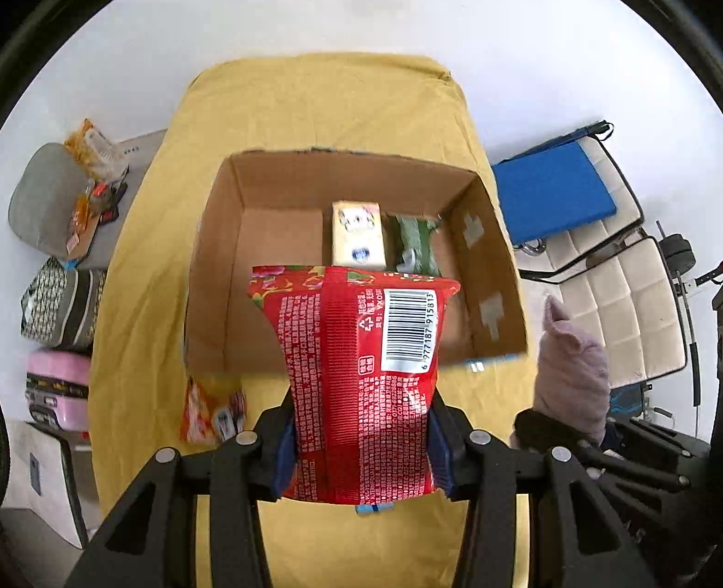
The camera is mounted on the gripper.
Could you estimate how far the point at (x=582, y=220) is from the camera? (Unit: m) Roughly 0.606 meters from the viewpoint.
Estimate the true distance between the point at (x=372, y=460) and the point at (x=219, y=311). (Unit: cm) approx 25.4 centimeters
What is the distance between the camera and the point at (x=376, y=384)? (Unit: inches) 3.6 inches or so.
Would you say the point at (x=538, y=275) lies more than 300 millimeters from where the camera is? Yep.
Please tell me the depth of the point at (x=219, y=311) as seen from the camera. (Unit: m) 0.284 meters or so.
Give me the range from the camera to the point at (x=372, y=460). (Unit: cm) The depth is 9.0 centimeters.
